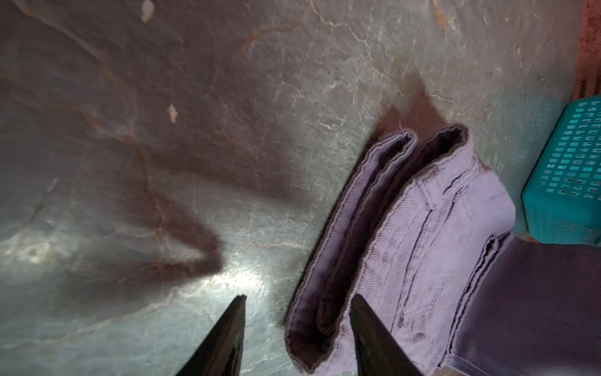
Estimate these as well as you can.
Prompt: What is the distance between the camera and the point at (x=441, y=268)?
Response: 21 cm

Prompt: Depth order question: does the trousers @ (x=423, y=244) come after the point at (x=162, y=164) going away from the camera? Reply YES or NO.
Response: YES

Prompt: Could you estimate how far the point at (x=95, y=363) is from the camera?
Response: 9 cm

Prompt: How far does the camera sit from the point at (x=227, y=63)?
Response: 8 cm

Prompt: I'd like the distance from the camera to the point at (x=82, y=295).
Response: 8 cm

